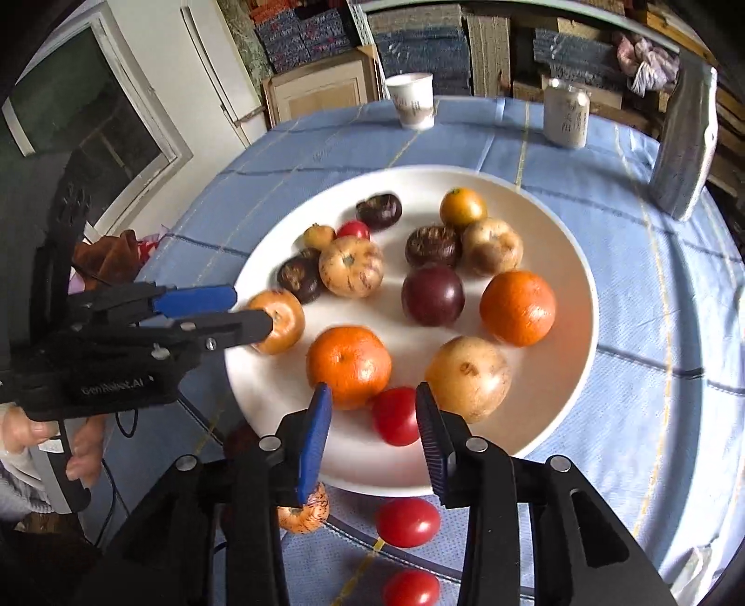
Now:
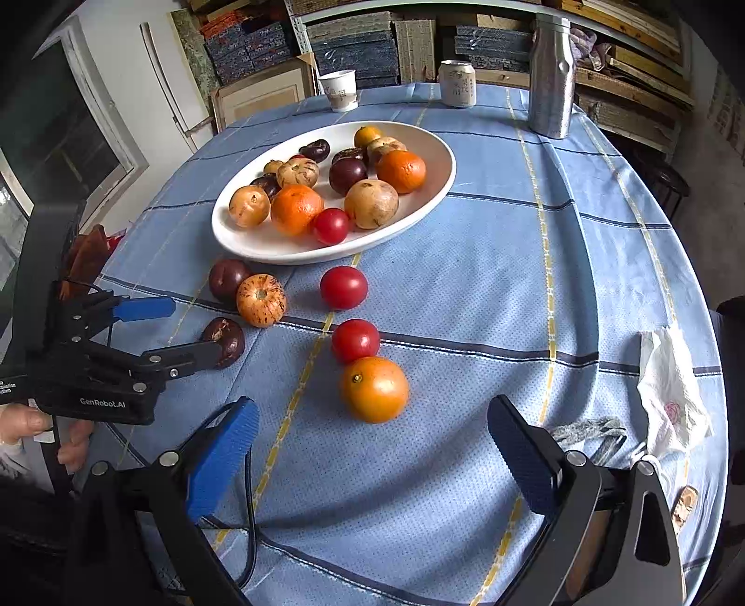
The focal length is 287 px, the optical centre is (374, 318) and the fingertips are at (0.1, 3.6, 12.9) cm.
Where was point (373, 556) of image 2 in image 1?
out of view
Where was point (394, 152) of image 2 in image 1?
[512, 273]
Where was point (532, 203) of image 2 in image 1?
[662, 365]
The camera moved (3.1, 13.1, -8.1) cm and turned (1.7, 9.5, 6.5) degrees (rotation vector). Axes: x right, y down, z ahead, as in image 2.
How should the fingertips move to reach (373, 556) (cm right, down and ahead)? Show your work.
Same point in image 1: out of view, so can't triangulate
Depth by eye ≈ 11.9 cm
Right of the camera ≈ -0.1 cm
Down from the camera ≈ 13.2 cm
From the fingertips = (right, down, depth) - fingertips = (-0.1, 13.2, 11.9) - (0.1, 3.6, 12.9) = (-0.2, 9.6, -1.0) cm
Would closing now pinch that exact spot? no
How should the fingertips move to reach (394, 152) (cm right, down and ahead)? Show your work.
Same point in image 1: (512, 273)
Lens distortion: too large to triangulate
Depth by eye ≈ 23.7 cm
Right of the camera ≈ 1.9 cm
Down from the camera ≈ -15.6 cm
From the fingertips = (right, down, depth) - fingertips = (1.9, -15.6, 23.7) - (0.1, 3.6, 12.9) = (1.8, -19.2, 10.8) cm
Would closing now pinch that exact spot? no
